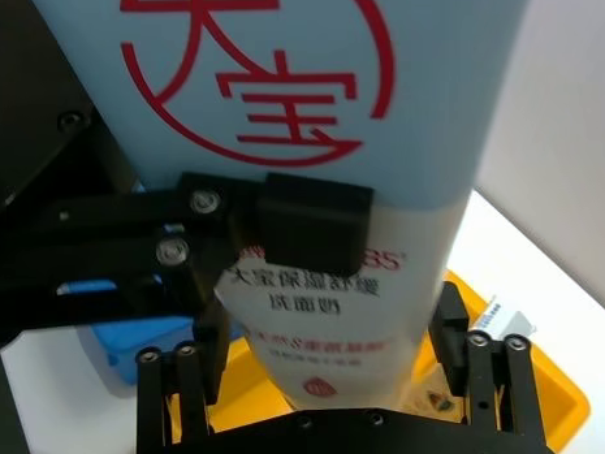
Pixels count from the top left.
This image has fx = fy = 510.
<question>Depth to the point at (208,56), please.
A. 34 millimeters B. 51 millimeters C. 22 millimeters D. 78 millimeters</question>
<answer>D</answer>
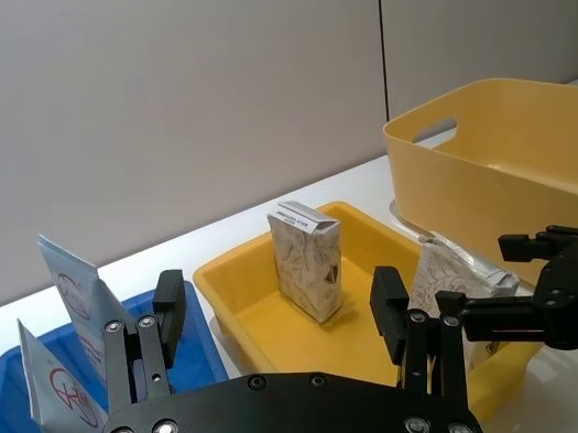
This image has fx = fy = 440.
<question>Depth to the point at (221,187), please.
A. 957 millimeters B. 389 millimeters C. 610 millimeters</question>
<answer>C</answer>
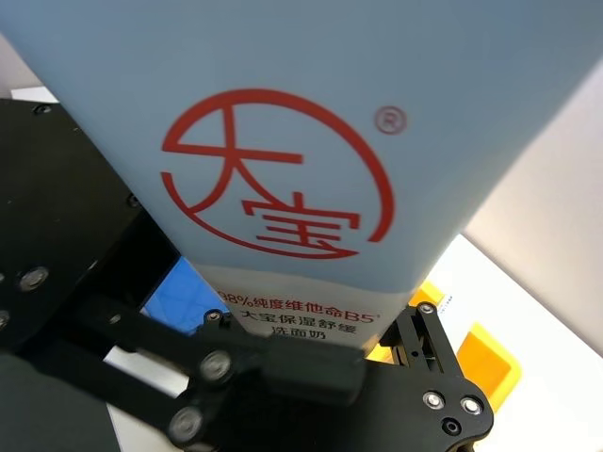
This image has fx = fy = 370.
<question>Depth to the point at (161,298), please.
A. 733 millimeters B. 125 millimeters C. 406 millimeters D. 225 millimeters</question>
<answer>C</answer>
